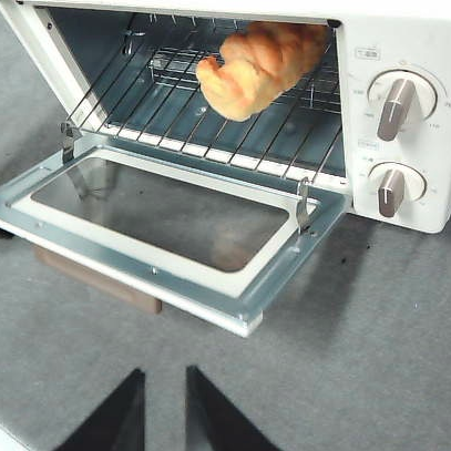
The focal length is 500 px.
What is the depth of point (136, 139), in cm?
51.0
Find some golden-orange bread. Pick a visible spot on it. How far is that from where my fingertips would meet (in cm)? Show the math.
Where the fingertips would meet: pixel (166, 384), depth ≈ 12.3 cm
Golden-orange bread: pixel (266, 58), depth ≈ 33.8 cm
Ahead = object depth − fingertip depth = 33.8 − 12.3 = 21.5 cm
Right of the fingertips ≈ 6.9 cm
Down from the fingertips ≈ -16.9 cm
Distance = √(ahead² + right² + down²) = √(21.5² + 6.9² + (-16.9)²) = 28.2 cm
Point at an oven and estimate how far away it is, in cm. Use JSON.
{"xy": [192, 205], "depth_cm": 42.2}
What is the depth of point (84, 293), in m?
0.480
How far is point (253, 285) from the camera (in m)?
0.323
